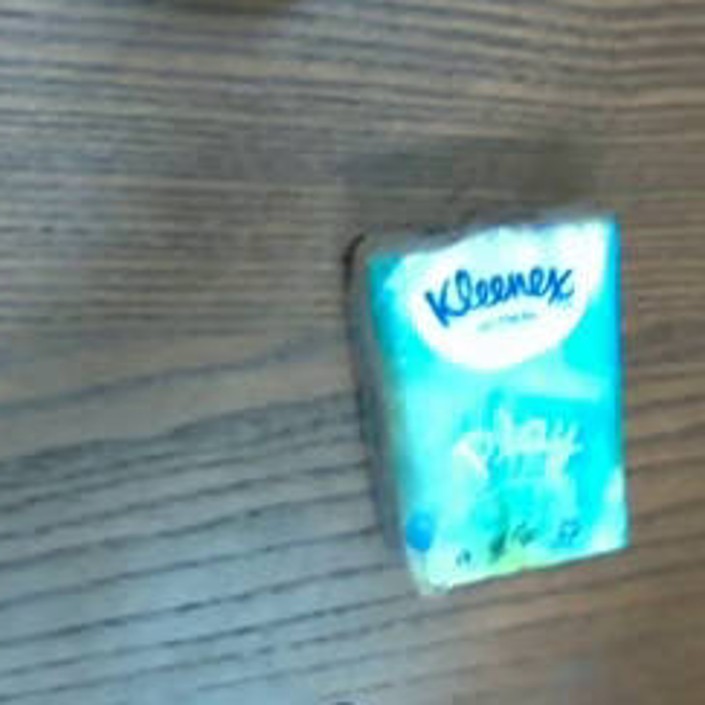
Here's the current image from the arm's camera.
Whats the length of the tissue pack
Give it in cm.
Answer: 7.5 cm
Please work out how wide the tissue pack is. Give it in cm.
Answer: 5.3 cm
